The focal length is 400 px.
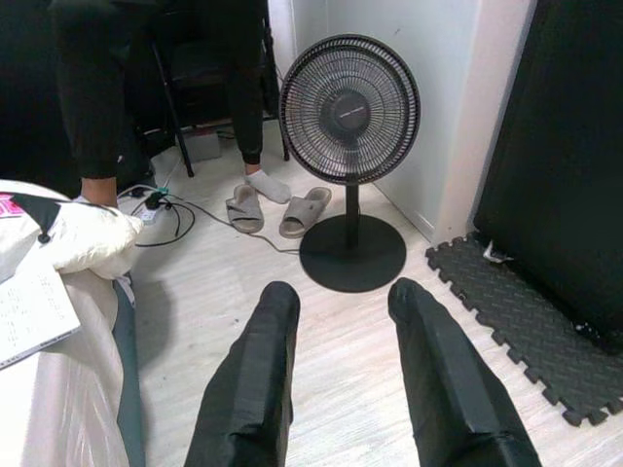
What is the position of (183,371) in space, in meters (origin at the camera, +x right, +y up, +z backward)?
(-0.321, -0.346, -0.981)

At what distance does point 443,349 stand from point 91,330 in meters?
0.741

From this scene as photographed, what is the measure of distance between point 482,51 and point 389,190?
22.63 inches

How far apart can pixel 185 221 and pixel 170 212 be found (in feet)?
0.269

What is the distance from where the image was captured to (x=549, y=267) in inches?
39.23

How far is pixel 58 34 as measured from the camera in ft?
2.369

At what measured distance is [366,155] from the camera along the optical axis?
3.213 feet

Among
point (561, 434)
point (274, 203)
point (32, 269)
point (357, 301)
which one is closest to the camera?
point (32, 269)

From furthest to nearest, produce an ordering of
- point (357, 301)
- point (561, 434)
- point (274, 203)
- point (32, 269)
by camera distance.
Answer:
1. point (274, 203)
2. point (357, 301)
3. point (561, 434)
4. point (32, 269)

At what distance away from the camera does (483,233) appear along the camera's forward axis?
118.1 centimetres

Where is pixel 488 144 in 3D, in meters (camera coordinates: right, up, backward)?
(0.457, 0.227, -1.043)

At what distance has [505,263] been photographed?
113.9 centimetres

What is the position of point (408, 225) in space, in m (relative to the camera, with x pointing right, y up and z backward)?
(0.311, 0.020, -1.315)

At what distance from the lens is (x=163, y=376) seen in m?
0.973

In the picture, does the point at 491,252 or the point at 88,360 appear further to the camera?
the point at 491,252

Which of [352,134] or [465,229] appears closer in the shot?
[352,134]

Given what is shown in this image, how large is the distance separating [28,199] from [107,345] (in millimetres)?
286

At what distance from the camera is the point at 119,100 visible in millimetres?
833

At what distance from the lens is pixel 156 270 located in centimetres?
123.3

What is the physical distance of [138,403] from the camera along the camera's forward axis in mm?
900

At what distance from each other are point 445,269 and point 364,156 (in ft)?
1.410

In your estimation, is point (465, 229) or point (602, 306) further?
point (465, 229)

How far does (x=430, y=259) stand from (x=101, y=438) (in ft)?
3.025
